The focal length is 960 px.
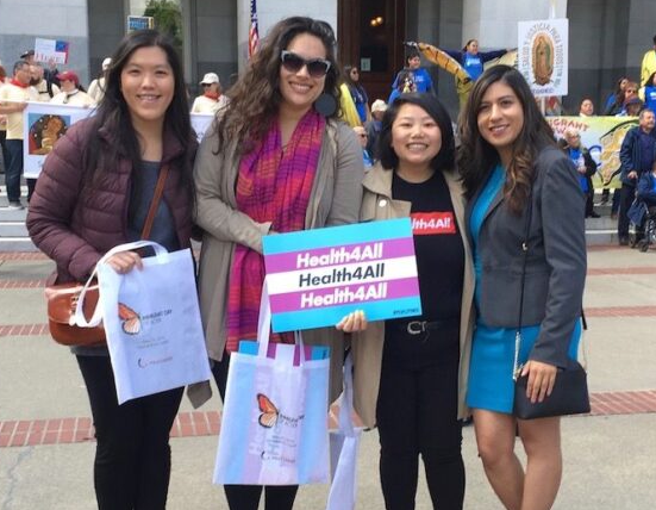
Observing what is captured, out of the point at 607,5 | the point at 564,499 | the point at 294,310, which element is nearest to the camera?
the point at 294,310

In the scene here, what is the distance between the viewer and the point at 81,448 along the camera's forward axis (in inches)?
201

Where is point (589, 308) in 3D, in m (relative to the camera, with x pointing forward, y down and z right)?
(8.90, 0.49, 2.43)

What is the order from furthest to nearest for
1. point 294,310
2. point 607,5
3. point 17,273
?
point 607,5 → point 17,273 → point 294,310

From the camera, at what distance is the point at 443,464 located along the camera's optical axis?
3.55 m

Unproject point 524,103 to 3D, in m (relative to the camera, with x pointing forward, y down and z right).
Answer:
(3.37, -0.52, 0.68)

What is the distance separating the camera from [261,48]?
3.44 metres

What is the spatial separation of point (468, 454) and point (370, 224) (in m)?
2.34

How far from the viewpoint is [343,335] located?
11.4 feet

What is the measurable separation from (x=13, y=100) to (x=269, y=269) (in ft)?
34.3

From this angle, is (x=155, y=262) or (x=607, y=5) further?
(x=607, y=5)

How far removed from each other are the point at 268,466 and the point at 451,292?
897mm

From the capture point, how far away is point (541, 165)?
331cm

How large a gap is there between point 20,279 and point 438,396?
746 cm

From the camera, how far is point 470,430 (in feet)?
18.4

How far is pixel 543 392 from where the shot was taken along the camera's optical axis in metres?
3.26

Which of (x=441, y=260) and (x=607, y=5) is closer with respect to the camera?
(x=441, y=260)

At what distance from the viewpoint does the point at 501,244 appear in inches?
133

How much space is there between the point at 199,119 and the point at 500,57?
6.88m

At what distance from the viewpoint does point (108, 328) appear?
3135mm

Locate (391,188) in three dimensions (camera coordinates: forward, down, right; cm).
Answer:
(345, -23, 22)

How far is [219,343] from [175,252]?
1.19 ft
